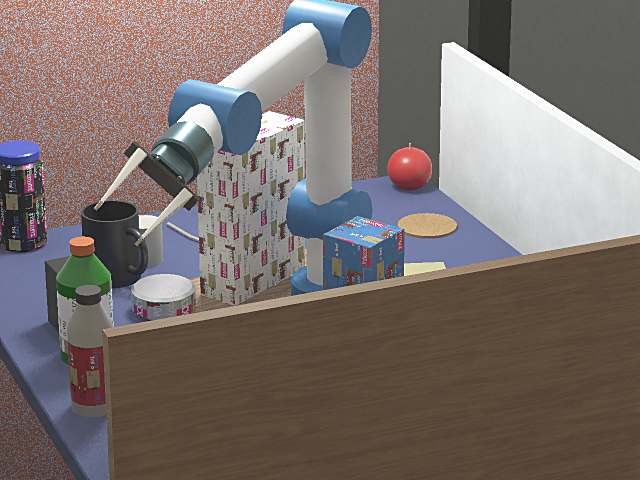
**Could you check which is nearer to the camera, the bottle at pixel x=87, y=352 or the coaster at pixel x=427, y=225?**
the bottle

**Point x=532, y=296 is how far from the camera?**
~2.29 m

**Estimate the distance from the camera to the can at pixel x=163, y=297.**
~2.68 m

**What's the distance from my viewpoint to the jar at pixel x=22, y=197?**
~2.87 m

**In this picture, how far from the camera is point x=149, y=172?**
~2.39 m

